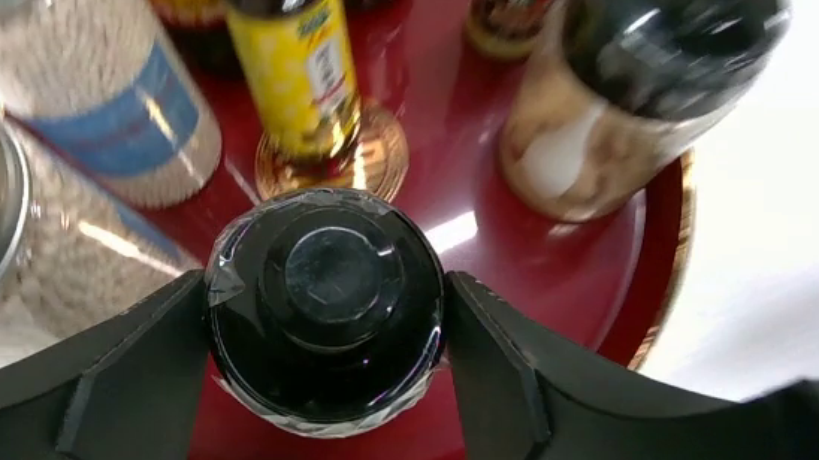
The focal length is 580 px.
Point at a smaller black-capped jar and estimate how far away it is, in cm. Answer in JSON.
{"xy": [325, 283], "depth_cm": 11.8}
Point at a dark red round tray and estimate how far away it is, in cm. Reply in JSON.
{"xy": [598, 280], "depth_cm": 24.5}
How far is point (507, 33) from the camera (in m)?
0.261
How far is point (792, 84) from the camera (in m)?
0.271
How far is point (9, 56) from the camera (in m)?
0.152
